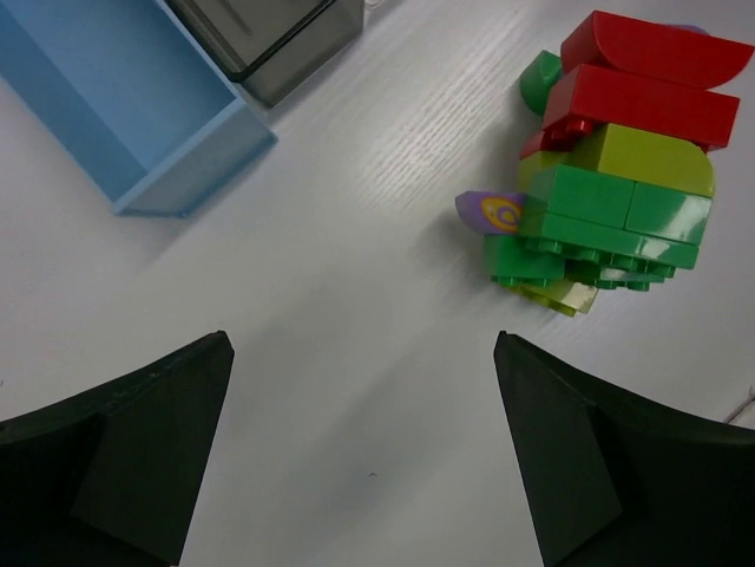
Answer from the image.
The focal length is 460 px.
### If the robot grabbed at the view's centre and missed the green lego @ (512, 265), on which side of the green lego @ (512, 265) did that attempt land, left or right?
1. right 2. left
2.

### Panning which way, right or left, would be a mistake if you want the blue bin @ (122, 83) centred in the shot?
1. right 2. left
1.

